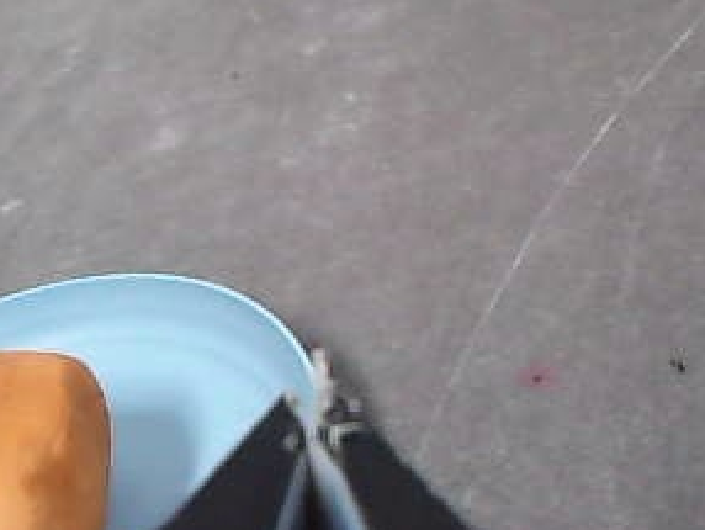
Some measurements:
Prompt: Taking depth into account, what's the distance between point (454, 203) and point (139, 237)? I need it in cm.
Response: A string stretched from point (454, 203) to point (139, 237) would measure 12.7 cm.

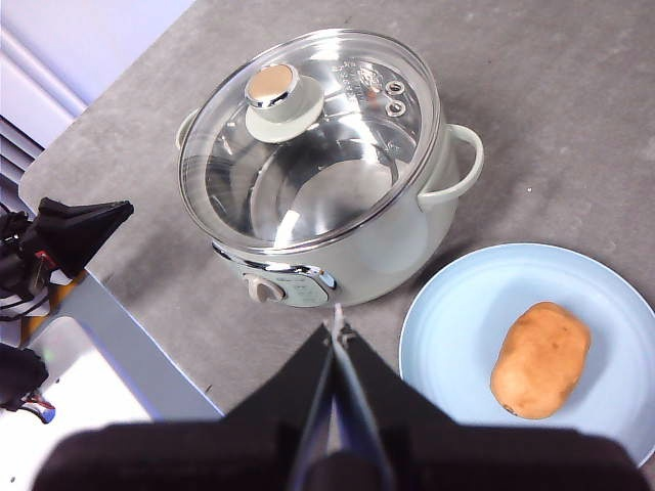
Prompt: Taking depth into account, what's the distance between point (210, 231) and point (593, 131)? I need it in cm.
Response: A string stretched from point (210, 231) to point (593, 131) would measure 38.4 cm.

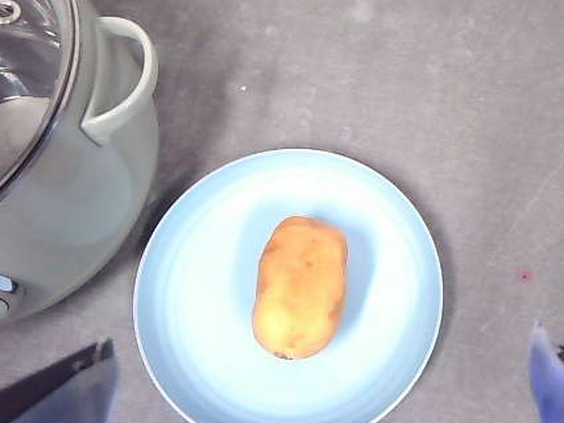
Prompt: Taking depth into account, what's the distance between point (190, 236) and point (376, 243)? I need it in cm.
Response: A string stretched from point (190, 236) to point (376, 243) would measure 12.9 cm.

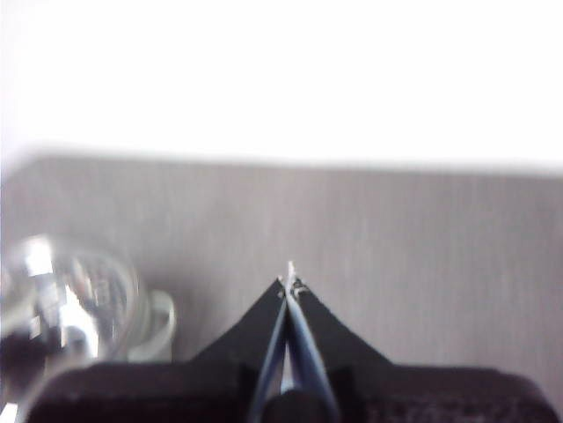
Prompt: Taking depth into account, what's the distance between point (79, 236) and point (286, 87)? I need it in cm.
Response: A string stretched from point (79, 236) to point (286, 87) would measure 46.3 cm.

